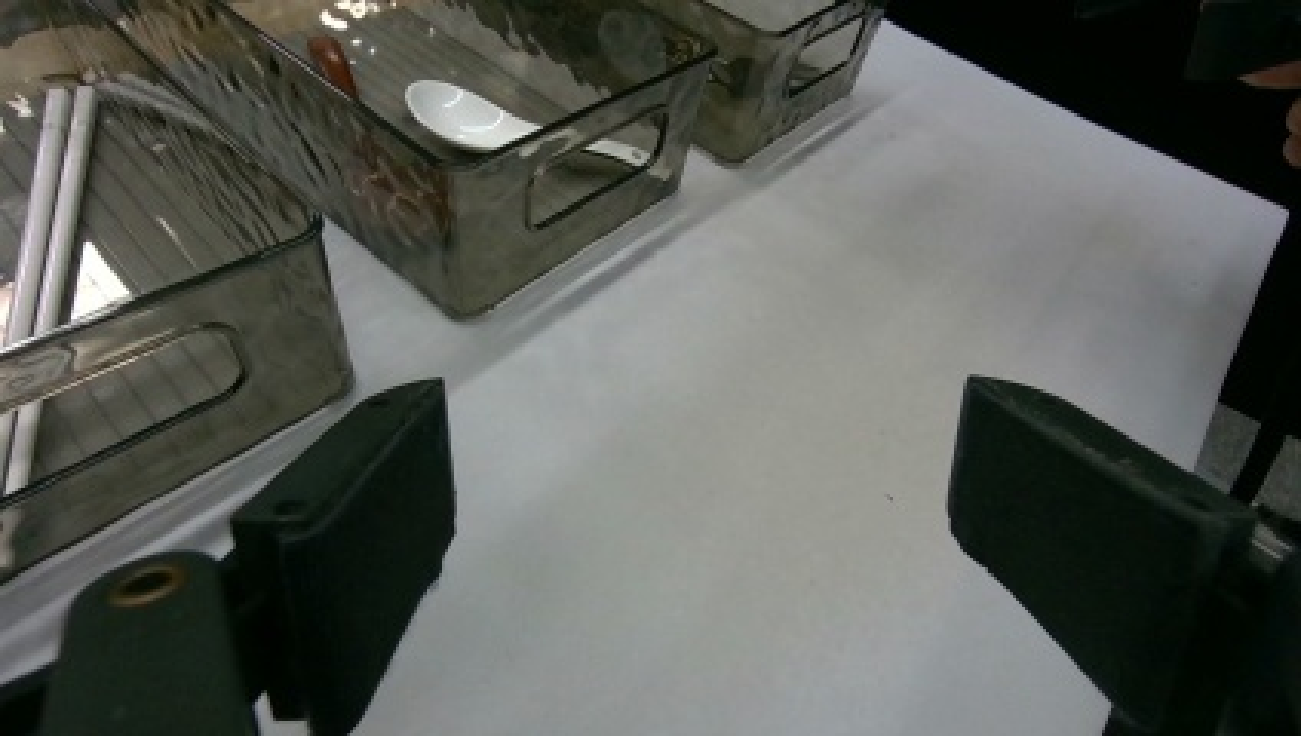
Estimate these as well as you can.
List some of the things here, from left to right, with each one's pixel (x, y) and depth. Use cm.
white chopstick: [56, 256], 25.1 cm
white chopstick: [56, 121], 30.3 cm
transparent gray plastic bin: [200, 323], 17.6 cm
transparent gray plastic bin: [311, 90], 24.1 cm
brown wooden utensil: [397, 203], 24.6 cm
white spoon: [455, 115], 32.6 cm
transparent gray plastic bin: [777, 62], 33.4 cm

